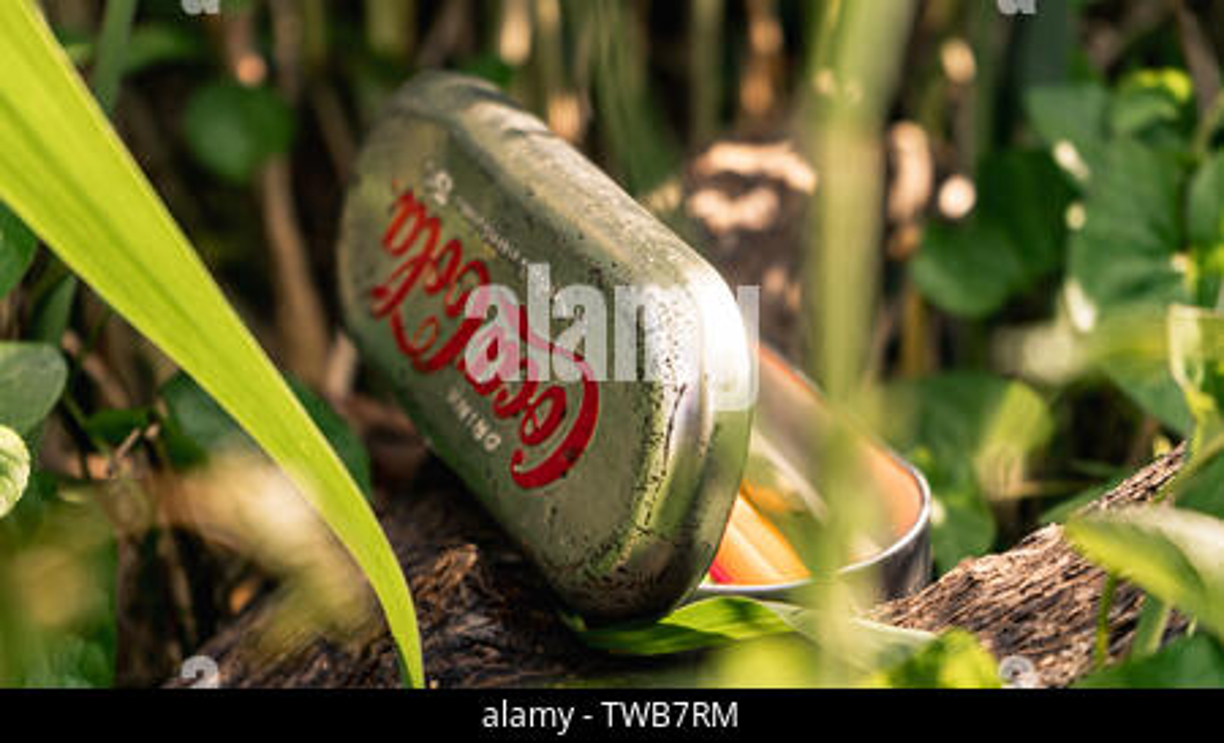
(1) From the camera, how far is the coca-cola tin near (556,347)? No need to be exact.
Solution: I'd estimate 353 mm.
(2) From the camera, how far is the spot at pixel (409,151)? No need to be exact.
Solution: I'd estimate 407 mm.
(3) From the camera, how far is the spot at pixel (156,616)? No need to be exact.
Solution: I'd estimate 424 mm.
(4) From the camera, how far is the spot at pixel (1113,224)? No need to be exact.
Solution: I'd estimate 435 mm.
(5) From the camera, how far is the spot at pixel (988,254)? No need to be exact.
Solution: I'd estimate 485 mm.
